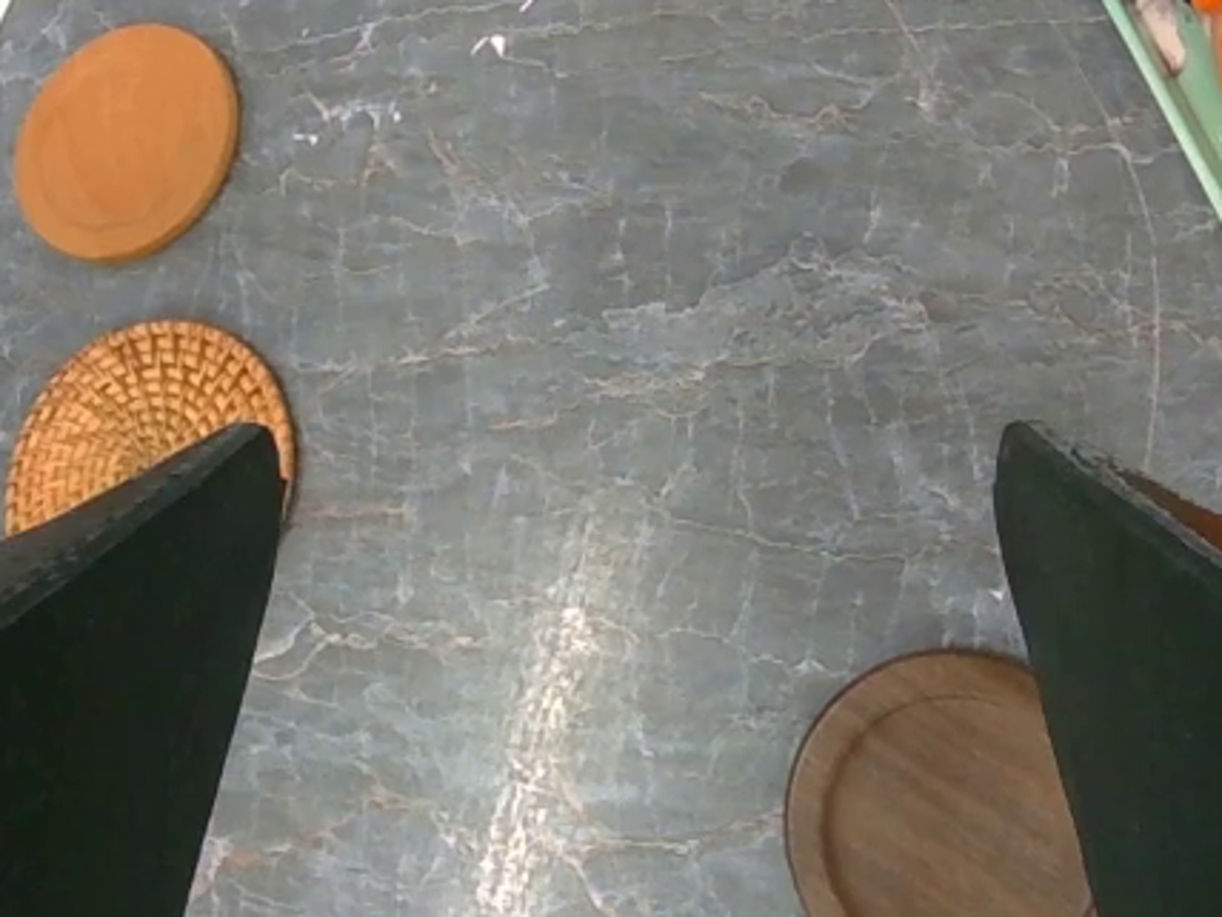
Which way does the ringed brown coaster seen at (127, 138) travel if it's shoved outward, away from the photo's middle, left or right?
Left.

Would a gripper nudging the rimmed coaster seen at (161, 381) straight to the image's closest side edge push it right or left?
Left.

